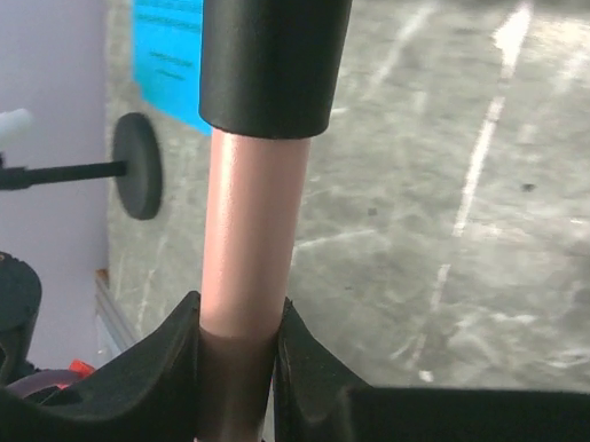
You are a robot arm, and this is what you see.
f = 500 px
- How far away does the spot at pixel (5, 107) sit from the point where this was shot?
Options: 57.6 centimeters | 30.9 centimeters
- 57.6 centimeters
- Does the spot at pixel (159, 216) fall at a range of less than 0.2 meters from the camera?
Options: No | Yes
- No
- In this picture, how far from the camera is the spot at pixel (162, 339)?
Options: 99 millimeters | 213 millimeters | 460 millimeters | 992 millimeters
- 99 millimeters
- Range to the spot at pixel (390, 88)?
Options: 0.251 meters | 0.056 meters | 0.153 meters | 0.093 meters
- 0.251 meters
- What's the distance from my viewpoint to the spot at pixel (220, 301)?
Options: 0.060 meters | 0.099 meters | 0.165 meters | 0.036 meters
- 0.099 meters
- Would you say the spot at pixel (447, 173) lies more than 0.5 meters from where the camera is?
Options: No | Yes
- No
